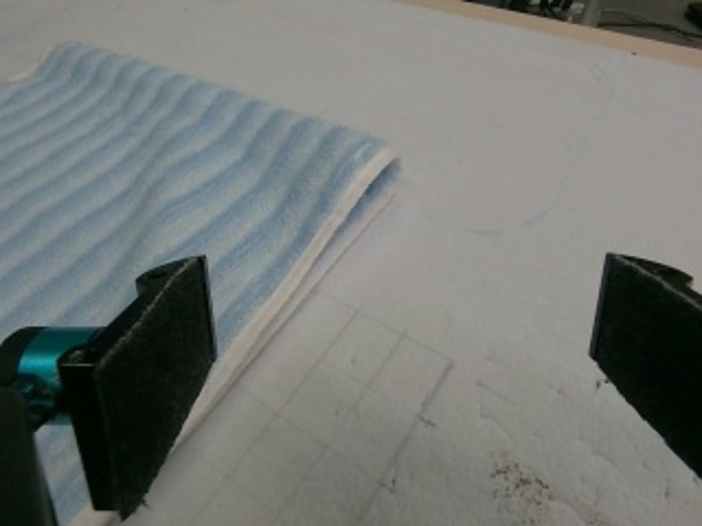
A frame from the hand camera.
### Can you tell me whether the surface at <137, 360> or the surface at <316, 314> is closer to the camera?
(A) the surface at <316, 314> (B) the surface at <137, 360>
B

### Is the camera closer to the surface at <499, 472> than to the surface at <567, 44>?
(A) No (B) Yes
B

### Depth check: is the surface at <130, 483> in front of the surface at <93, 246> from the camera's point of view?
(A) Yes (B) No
A

